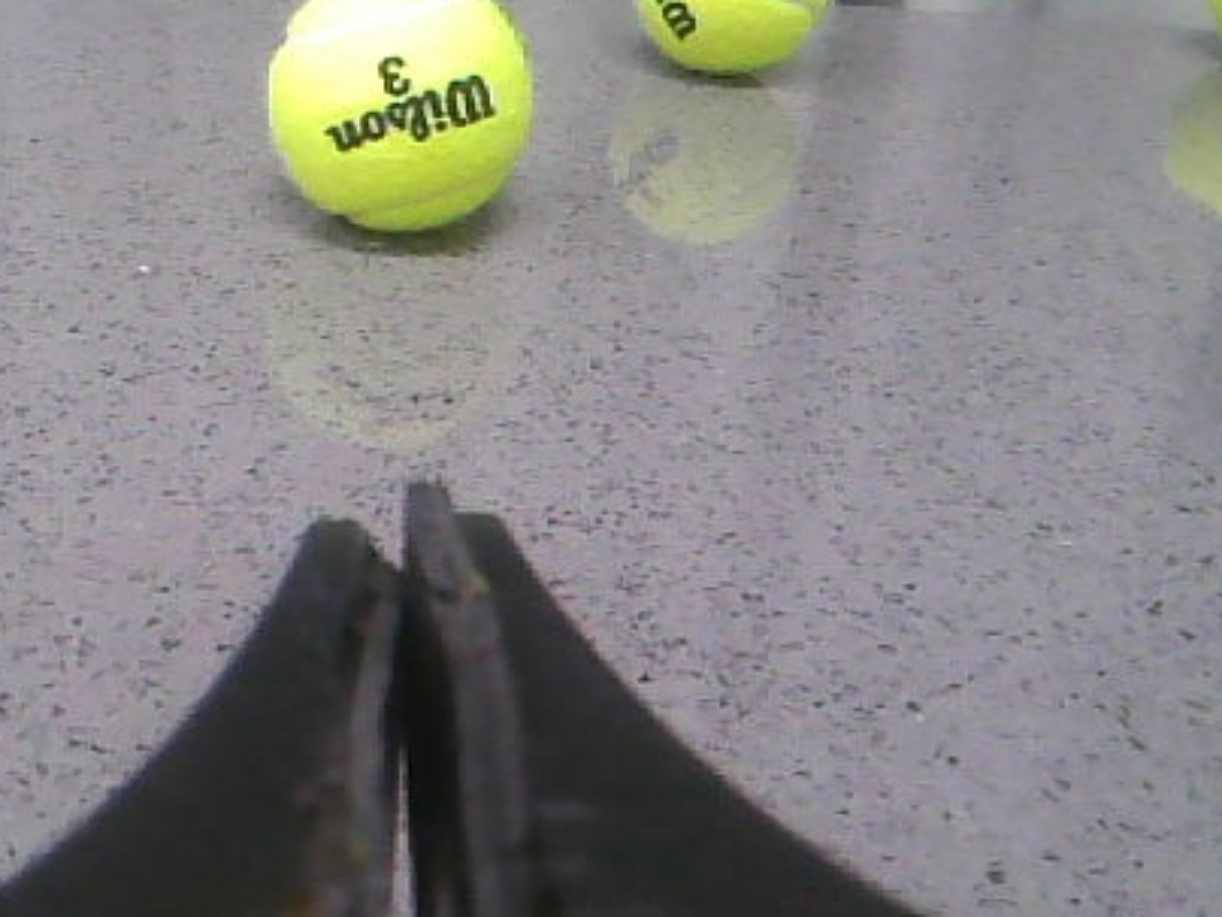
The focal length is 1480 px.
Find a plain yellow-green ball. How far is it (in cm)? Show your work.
Pixel: (403, 86)
Edge pixels: (270, 96), (530, 96)
Size in pixels = 530 - 270 = 260 px
Actual size: about 6.4 cm
Distance from the camera = focal length * actual size / size in pixels = 1480 * 6.4 / 260 = 36.4 cm
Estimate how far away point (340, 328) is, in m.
0.335
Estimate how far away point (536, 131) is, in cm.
46.3
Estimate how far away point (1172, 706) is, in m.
0.233
